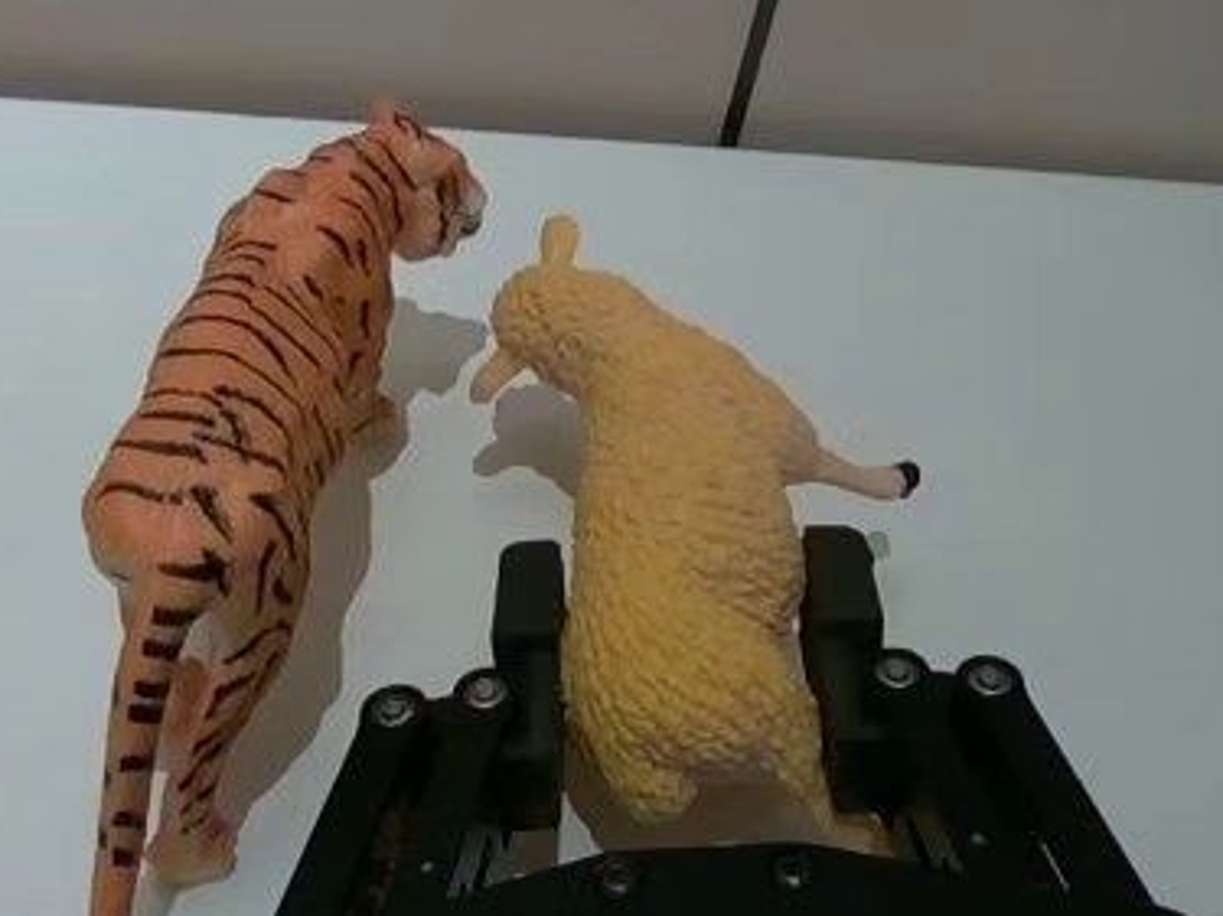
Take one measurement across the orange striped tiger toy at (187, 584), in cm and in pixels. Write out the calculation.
Actual size ≈ 2.6 cm
Endpoints: (89, 546), (296, 626)
Size in the image = √((296 − 89)² + (626 − 546)²) = 222 px
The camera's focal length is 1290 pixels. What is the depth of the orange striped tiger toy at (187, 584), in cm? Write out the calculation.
Distance from the camera = focal length × actual size / size in the image = 1290 × 2.6 / 222 = 15.1 cm
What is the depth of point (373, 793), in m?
0.143
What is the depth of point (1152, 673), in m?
0.219
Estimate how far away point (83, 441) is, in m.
0.200
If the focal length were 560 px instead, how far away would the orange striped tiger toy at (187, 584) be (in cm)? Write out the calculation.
Distance from the camera = focal length × actual size / size in the image = 560 × 2.6 / 222 = 6.6 cm
